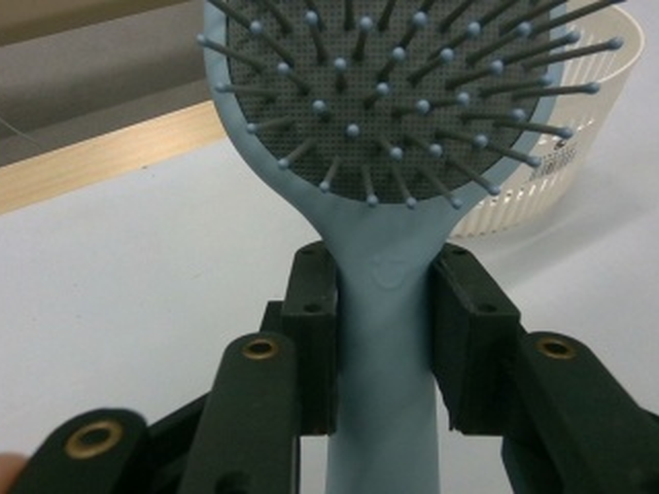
> By what amount is the surface at (647, 392) deeper than the surface at (454, 196), in centimetres? Digits only.
14.0
> For the surface at (643, 383) and the surface at (431, 410), how much farther from the camera is the first, in centimetres? Digits only.
12.6
> Tell me whether the surface at (396, 422) is closer to the camera than the surface at (645, 326).
Yes.
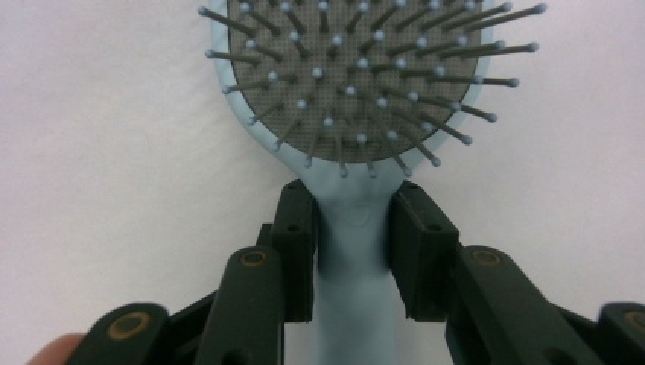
> By what amount is the surface at (23, 99) deeper than the surface at (441, 113), in centimetres? Digits only.
2.9
> For the surface at (22, 314) and the surface at (463, 277), how much farther from the camera is the first, in centimetres? Digits only.
6.0
> Tell me whether the surface at (461, 67) is closer to the camera than the surface at (171, 38).
Yes.
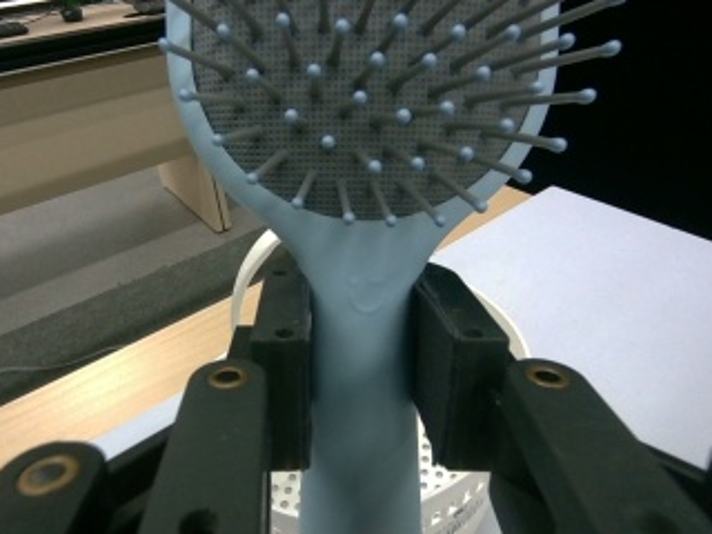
> By what amount is the surface at (96, 221) deeper than the surface at (134, 76), in centimetres? Digits only.
59.3
> Tell me whether the surface at (459, 386) is closer to the camera than the surface at (110, 190).
Yes.
